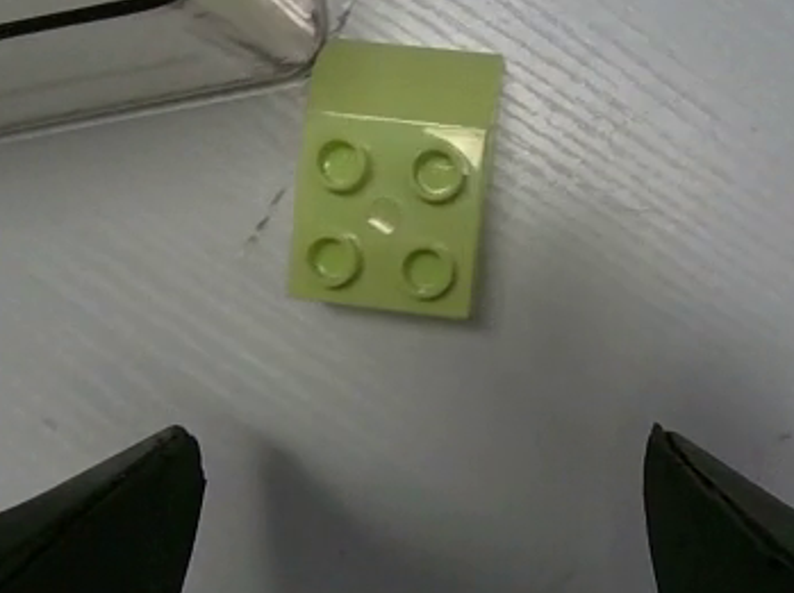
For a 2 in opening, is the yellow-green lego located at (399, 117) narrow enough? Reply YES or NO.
YES

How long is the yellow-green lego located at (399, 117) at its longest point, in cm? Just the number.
4.7

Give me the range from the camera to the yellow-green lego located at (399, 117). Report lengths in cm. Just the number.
14.8

